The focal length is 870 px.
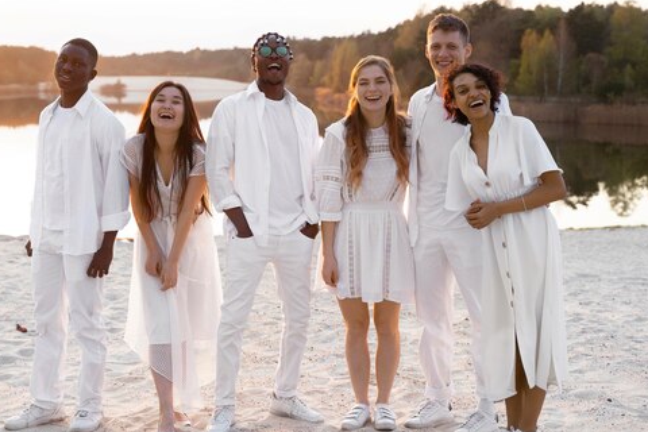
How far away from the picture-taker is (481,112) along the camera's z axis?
4564 mm

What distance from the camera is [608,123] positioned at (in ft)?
156

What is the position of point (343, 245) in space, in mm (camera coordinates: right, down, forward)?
(112, 166, 4984)

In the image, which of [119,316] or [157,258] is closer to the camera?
[157,258]

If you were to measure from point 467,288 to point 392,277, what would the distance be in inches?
16.8

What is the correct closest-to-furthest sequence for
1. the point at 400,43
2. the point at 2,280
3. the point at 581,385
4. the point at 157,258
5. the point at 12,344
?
the point at 157,258, the point at 581,385, the point at 12,344, the point at 2,280, the point at 400,43

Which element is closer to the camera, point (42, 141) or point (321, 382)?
point (42, 141)

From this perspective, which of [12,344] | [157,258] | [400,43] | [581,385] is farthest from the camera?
[400,43]

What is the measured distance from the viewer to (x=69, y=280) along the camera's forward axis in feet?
16.1

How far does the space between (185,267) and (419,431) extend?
5.46 feet

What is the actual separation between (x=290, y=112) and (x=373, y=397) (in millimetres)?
2038

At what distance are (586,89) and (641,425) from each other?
5353 cm

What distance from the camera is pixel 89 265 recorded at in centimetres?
491

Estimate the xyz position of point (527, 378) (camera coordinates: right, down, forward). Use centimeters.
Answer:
(105, 84, 449)

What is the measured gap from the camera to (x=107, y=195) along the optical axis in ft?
16.0

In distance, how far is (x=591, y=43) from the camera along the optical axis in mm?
60303

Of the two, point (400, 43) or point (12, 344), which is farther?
point (400, 43)

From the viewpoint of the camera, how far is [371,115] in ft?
16.2

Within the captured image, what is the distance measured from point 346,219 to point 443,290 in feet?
2.33

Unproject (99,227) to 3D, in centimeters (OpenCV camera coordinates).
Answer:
(-127, 6, 490)

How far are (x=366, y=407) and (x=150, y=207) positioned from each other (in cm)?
174

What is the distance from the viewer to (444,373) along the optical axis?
5.20 metres

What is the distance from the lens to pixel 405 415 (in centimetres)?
547
